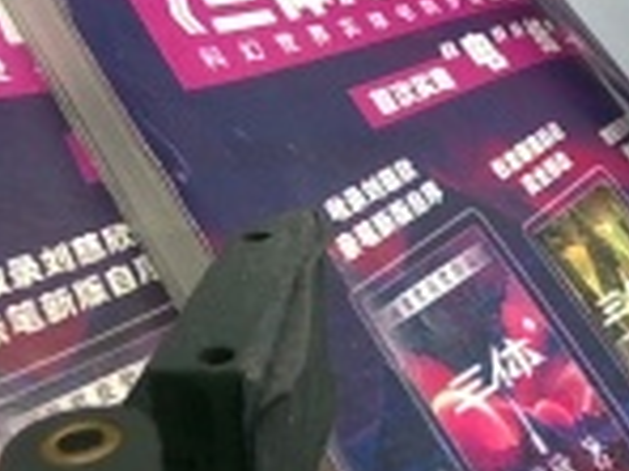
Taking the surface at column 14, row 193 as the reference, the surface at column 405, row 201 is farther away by 3.0 centimetres.
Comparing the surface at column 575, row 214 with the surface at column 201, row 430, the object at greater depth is the surface at column 575, row 214.
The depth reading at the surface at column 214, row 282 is 8.8 centimetres.
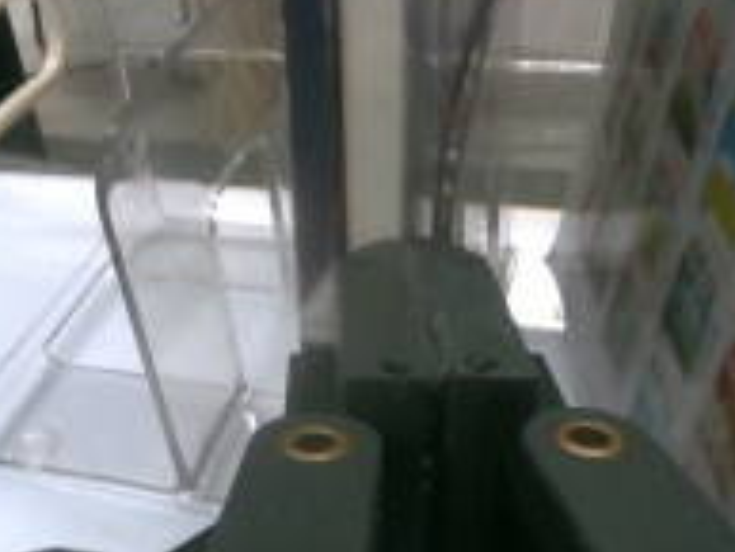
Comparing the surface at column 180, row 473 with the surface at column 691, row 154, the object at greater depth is the surface at column 180, row 473.
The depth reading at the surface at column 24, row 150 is 27.9 centimetres.
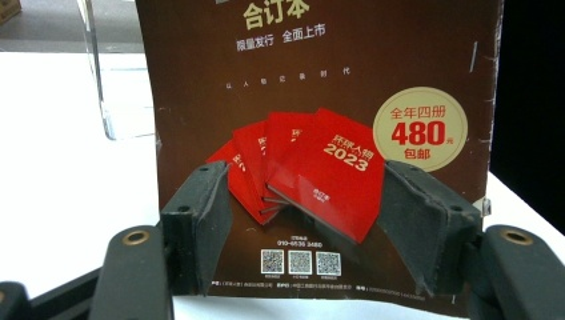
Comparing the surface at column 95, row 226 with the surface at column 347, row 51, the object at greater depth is the surface at column 95, row 226.
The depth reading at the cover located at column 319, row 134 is 16.3 centimetres.
